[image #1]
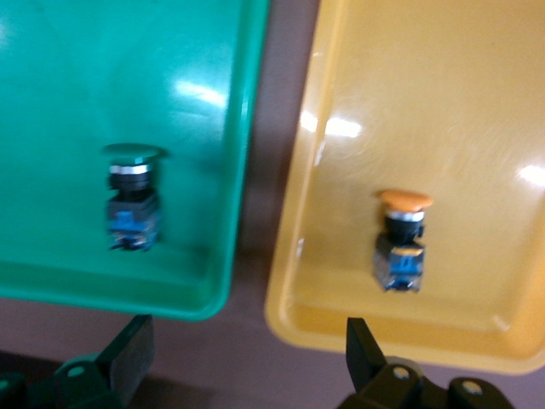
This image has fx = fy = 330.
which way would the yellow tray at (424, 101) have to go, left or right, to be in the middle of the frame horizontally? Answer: Left
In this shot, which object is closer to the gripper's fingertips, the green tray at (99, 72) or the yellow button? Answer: The yellow button
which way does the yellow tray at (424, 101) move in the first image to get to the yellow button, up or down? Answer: Down
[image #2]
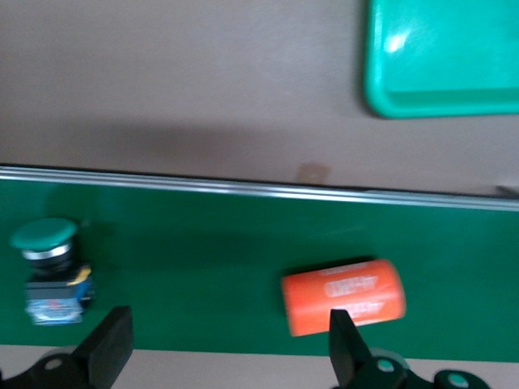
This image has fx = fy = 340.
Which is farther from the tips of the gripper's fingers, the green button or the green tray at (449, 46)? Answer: The green tray
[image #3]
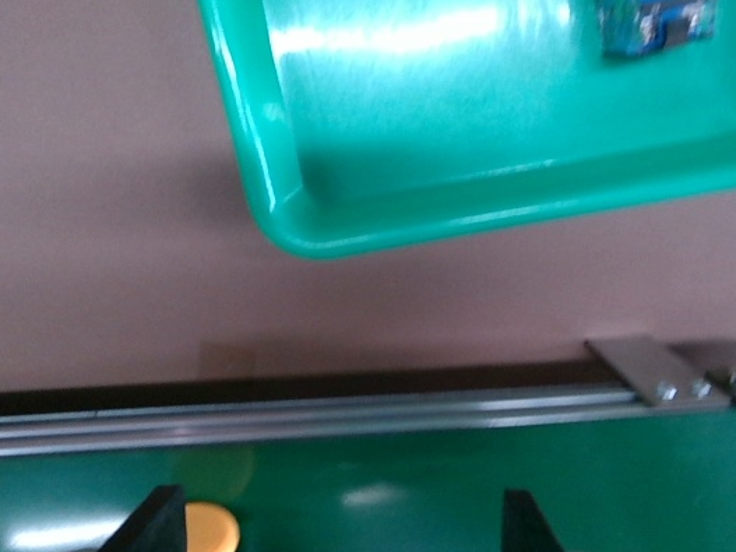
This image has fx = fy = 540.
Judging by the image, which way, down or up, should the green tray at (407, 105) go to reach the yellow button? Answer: Down
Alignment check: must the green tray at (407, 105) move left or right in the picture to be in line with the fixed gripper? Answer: Left
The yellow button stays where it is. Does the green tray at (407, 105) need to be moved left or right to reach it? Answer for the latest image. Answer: Left
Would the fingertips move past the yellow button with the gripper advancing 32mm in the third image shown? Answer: Nope
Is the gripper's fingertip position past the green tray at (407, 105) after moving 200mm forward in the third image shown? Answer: Yep
